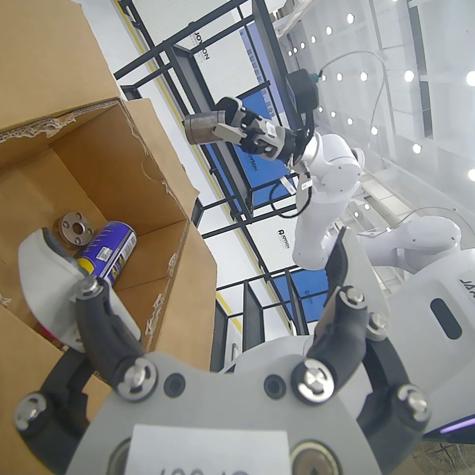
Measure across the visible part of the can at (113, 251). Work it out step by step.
Physical size ≈ 5.8 cm
Edge pixels: (91, 239), (126, 259)
Size in pixels = √((126 − 91)² + (259 − 239)²) = 40 px
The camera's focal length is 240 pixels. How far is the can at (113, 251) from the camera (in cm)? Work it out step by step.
Depth = focal length × physical size / size in pixels = 240 × 5.8 / 40 = 34.8 cm
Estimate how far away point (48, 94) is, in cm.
20.3
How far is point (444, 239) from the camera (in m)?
0.476
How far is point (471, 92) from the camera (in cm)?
327.7
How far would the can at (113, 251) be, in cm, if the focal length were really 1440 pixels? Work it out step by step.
Depth = focal length × physical size / size in pixels = 1440 × 5.8 / 40 = 208.8 cm
